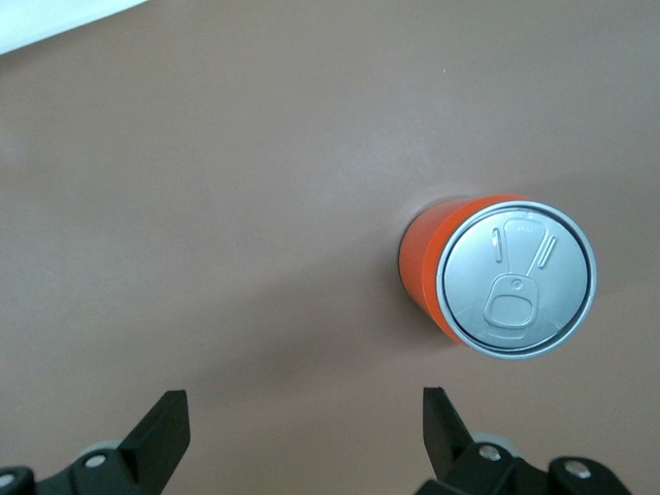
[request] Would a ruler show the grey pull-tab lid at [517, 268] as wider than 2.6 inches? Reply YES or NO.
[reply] YES
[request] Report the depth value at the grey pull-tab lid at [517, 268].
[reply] approx. 16.0 inches
